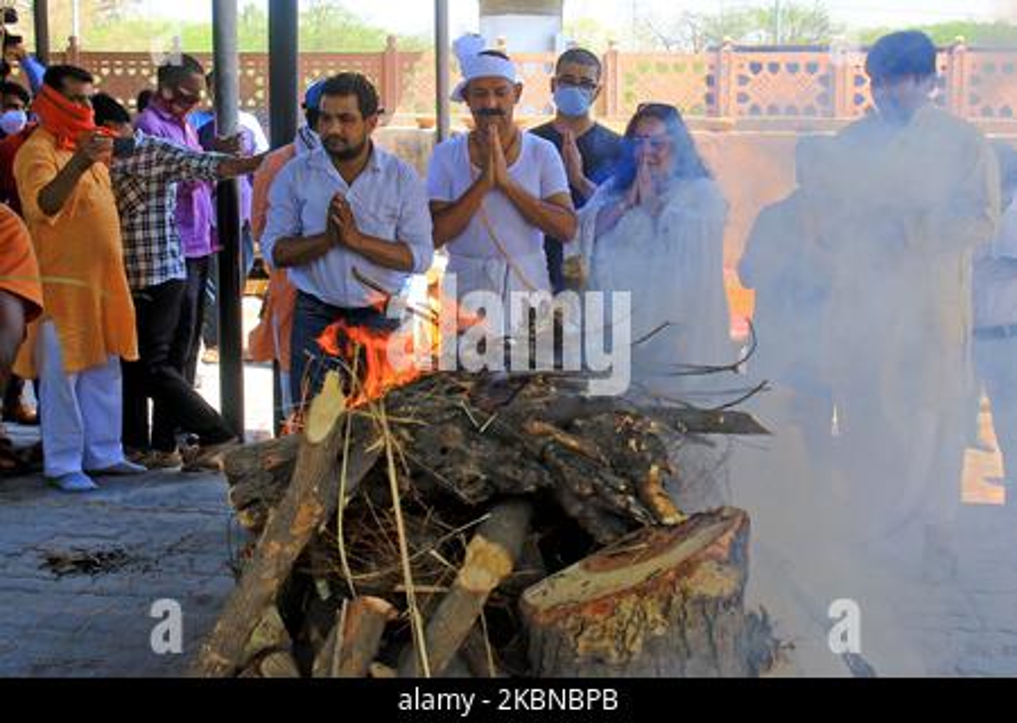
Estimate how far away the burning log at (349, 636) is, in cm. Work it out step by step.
Endpoints: (372, 596), (336, 677)
Real size ≈ 21.0 cm
Apparent size = √((372 − 336)² + (677 − 596)²) = 89 px
Focal length ≈ 1290 px
Depth = focal length × real size / apparent size = 1290 × 21.0 / 89 = 304.4 cm
